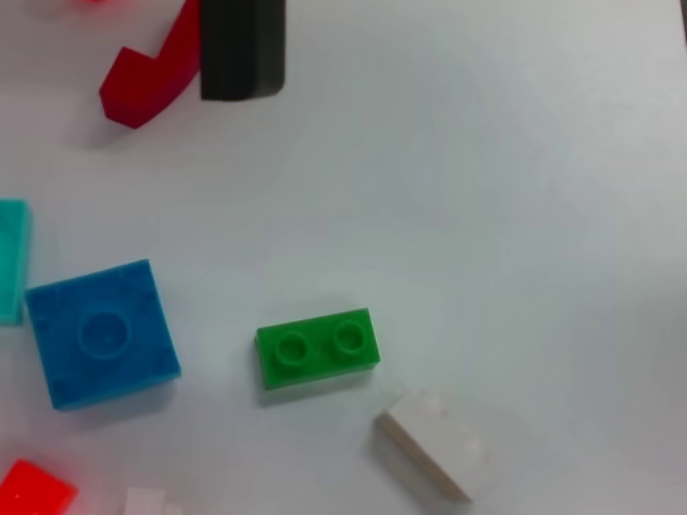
1. Could you estimate how far the green block located at column 318, row 349 is from the camera, in cm? Answer in a sentence.
From the viewpoint of this photo, the green block located at column 318, row 349 is 21 centimetres away.
2. Estimate how far from the lens point column 323, row 394 is. I need it in cm. Answer in a sentence.
Seen from the camera, point column 323, row 394 lies at a depth of 22 centimetres.
3. Estimate depth: point column 442, row 499. I need it in cm. Answer in a sentence.
The camera is separated from point column 442, row 499 by 21 centimetres.
